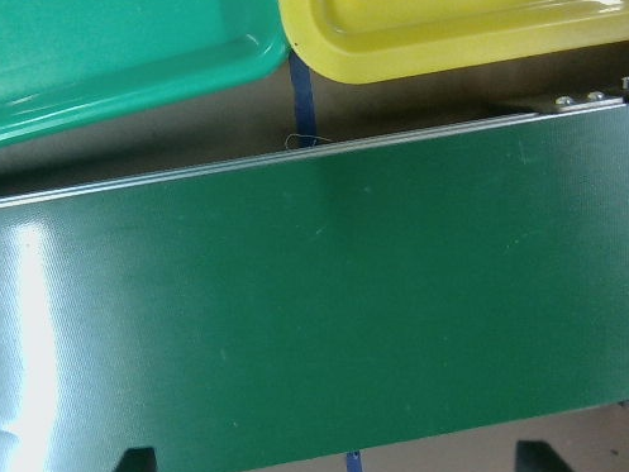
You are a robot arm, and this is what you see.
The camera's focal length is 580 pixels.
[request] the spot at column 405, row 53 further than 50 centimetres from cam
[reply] No.
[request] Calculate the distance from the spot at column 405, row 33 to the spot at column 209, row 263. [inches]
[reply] Approximately 6.0 inches.
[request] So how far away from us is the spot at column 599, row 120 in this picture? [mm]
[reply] Approximately 261 millimetres.
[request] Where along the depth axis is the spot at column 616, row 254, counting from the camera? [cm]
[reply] Approximately 28.0 centimetres.
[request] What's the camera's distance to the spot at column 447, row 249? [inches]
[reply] Approximately 10.6 inches.
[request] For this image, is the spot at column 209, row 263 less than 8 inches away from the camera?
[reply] No.
